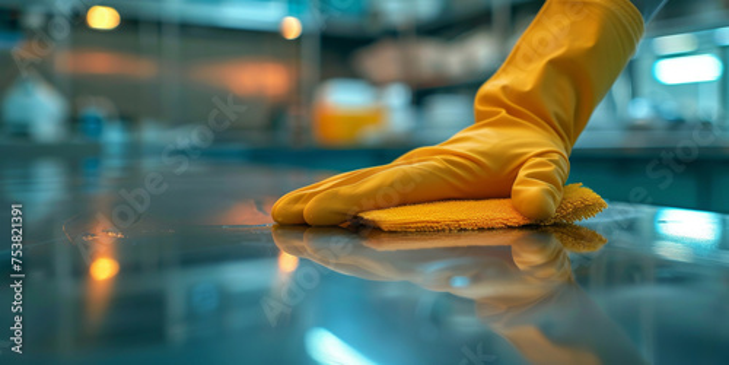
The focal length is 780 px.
Edge to edge, how wide is the yellow container in background? Answer in a sentence.
The physical width of the yellow container in background comes out to 5.2 in.
Of the yellow container in background and the microfiber cloth at (480, 213), which one is farther from the camera? Answer in a sentence.
Out of the microfiber cloth at (480, 213) and the yellow container in background, the one further from the camera is the yellow container in background.
